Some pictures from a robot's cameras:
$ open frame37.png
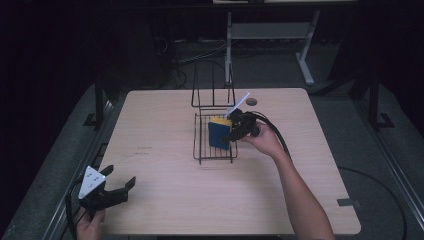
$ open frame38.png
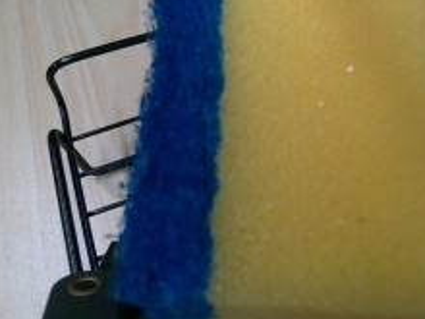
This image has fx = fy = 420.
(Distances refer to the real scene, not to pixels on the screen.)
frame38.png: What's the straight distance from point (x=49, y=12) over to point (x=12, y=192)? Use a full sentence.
The distance from point (x=49, y=12) to point (x=12, y=192) is 119 mm.

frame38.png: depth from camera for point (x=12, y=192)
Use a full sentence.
Looking through the camera, point (x=12, y=192) is about 208 mm away.

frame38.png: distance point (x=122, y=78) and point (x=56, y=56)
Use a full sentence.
From point (x=122, y=78) to point (x=56, y=56) it is 45 mm.

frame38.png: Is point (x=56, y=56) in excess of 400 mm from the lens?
no

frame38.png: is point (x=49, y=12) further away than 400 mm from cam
no

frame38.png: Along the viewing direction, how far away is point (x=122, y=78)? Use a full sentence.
The camera depth at point (x=122, y=78) is 232 mm.

